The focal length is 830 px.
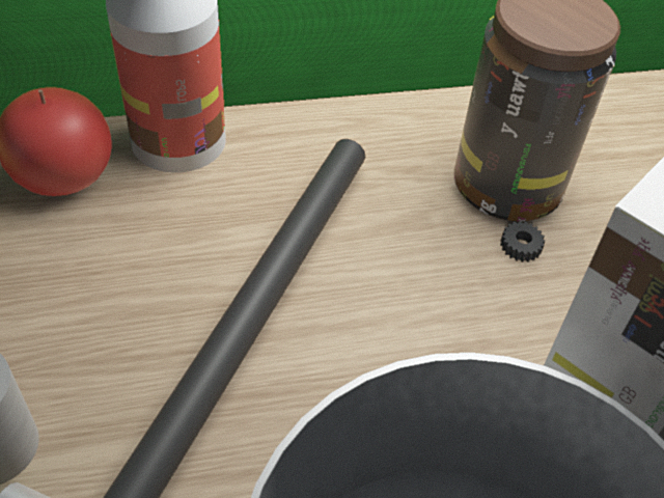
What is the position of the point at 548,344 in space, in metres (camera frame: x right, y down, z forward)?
(0.138, 0.061, 0.526)

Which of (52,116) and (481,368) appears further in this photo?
(52,116)

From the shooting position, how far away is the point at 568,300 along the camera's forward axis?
0.550 metres

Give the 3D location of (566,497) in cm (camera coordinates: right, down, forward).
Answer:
(12.3, 13.0, 43.0)

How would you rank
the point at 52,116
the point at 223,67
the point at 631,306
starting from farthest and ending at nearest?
the point at 223,67
the point at 52,116
the point at 631,306

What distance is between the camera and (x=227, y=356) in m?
0.482

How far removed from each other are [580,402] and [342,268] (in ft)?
0.712

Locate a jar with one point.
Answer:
(533, 104)

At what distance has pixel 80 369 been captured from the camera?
1.636 feet

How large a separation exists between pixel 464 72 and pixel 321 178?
0.483 m

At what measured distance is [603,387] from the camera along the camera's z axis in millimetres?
415

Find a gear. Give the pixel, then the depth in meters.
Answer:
(521, 248), 0.564 meters

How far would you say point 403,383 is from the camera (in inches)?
15.20

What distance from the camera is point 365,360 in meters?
0.512

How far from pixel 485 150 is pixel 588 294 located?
0.191 metres

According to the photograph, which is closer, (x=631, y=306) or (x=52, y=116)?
(x=631, y=306)

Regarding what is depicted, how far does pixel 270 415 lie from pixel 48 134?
0.753ft

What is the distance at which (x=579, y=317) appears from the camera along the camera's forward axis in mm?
399

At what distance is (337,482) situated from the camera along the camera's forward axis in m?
0.432
